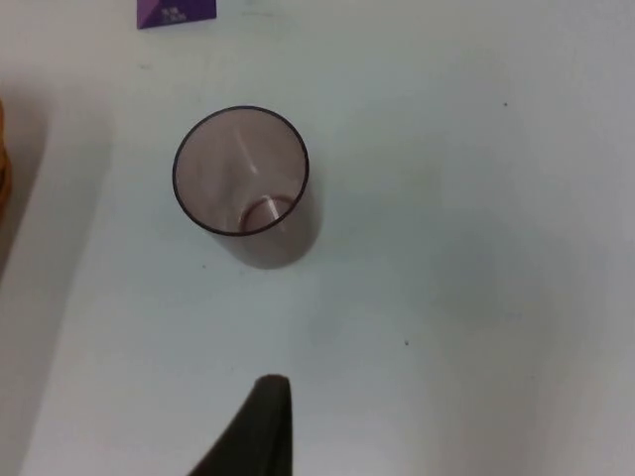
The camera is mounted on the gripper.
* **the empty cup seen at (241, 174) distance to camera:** 14.5in
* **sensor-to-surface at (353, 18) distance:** 17.1in
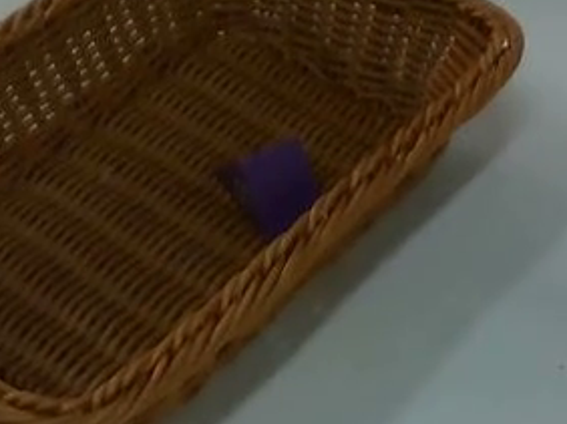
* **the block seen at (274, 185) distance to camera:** 20.5in
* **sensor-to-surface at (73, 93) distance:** 23.0in
